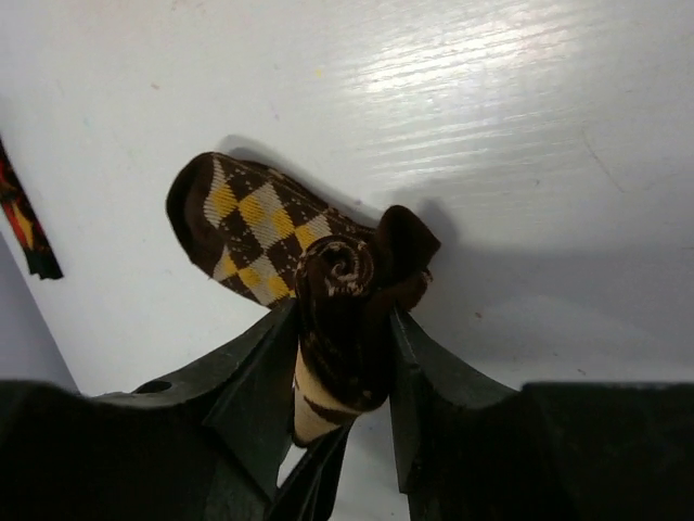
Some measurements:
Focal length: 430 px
**Question:** Going by depth from the camera, is the point at (207, 34) the nearer one relative to the point at (646, 333)? Write 1 for yes and 0 for no.
**Answer:** 0

**Question:** does the camera sit more than 40 centimetres from the point at (179, 27)
Write 1 for yes and 0 for no.
**Answer:** 0

**Question:** the depth at the point at (78, 46)? Tell me briefly.
**Answer:** 27.2 centimetres.

**Question:** Tell me the distance from the camera to the point at (228, 265). Tell me briefly.
**Answer:** Approximately 22.5 centimetres.

**Question:** Measure the point at (179, 27) to the point at (171, 37), straight line. Tell me briefly.
**Answer:** Around 0.9 centimetres, point to point.

